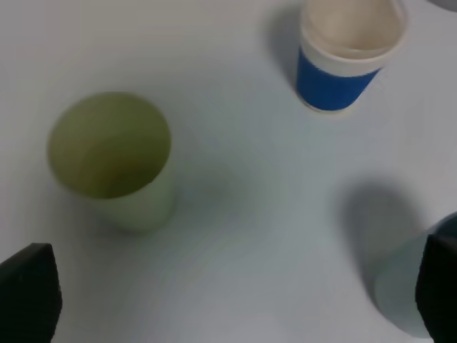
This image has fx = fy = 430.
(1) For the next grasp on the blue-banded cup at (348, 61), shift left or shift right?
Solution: It's right for the blue-banded cup at (348, 61).
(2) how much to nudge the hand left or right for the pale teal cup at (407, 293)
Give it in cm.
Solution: Something like 10.3 cm right.
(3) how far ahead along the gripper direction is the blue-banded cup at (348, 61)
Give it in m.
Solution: 0.207 m along the approach axis.
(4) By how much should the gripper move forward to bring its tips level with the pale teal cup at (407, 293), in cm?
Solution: Around 11.3 cm to go.
